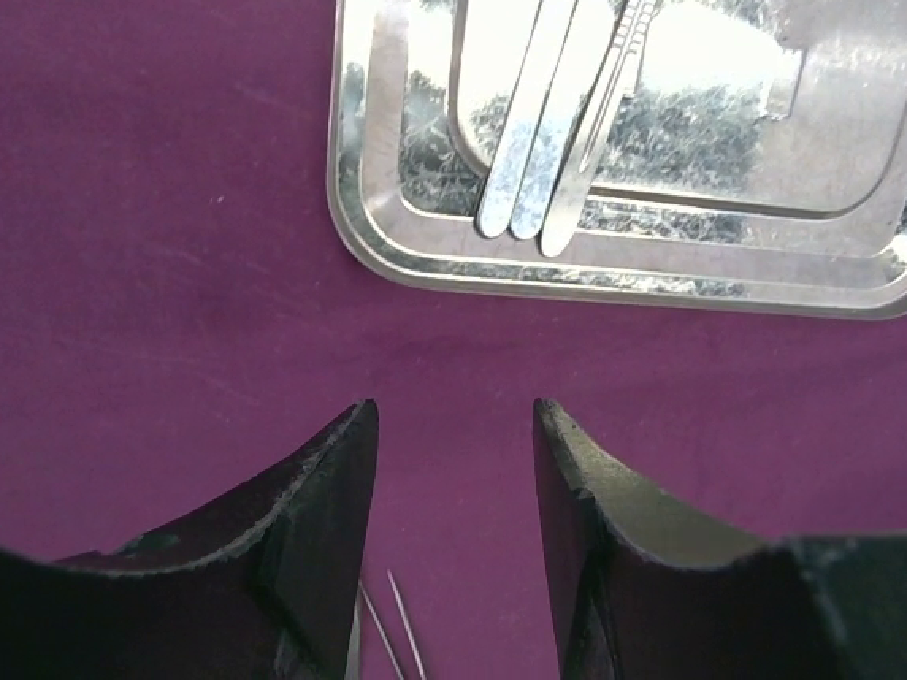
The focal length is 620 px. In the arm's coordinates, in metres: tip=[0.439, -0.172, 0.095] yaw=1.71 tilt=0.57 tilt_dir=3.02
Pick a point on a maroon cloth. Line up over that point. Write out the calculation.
Maroon cloth: at (179, 311)
Going straight down, the gripper lands at: (429, 312)
Offset right in the image ≈ -0.083 m
Offset up in the image ≈ 0.005 m
Image right, in the arm's axes = (cos(yaw), sin(yaw)) = (cos(1.71), sin(1.71)) = (-0.139, 0.990)
Image up, in the arm's axes = (-sin(yaw), cos(yaw)) = (-0.990, -0.139)
Move = offset right * image right + offset up * image up = -0.083 * (-0.139, 0.990) + 0.005 * (-0.990, -0.139) = (0.007, -0.083) m
New position = tip + move = (0.439, -0.172) + (0.007, -0.083) = (0.446, -0.255) m
Distance to move = sqrt(0.007^2 + (-0.083)^2) = 0.083 m
Lined up already (within 0.02 m)? 0.083 >= 0.02, so no
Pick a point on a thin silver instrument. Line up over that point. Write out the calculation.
Thin silver instrument: at (619, 70)
Going straight down, the gripper lands at: (429, 312)
Offset right in the image ≈ 0.065 m
Offset up in the image ≈ 0.082 m
Image right, in the arm's axes = (cos(yaw), sin(yaw)) = (cos(1.71), sin(1.71)) = (-0.139, 0.990)
Image up, in the arm's axes = (-sin(yaw), cos(yaw)) = (-0.990, -0.139)
Move = offset right * image right + offset up * image up = 0.065 * (-0.139, 0.990) + 0.082 * (-0.990, -0.139) = (-0.090, 0.053) m
New position = tip + move = (0.439, -0.172) + (-0.090, 0.053) = (0.349, -0.119) m
Distance to move = sqrt((-0.090)^2 + 0.053^2) = 0.104 m
Lined up already (within 0.02 m)? 0.104 >= 0.02, so no
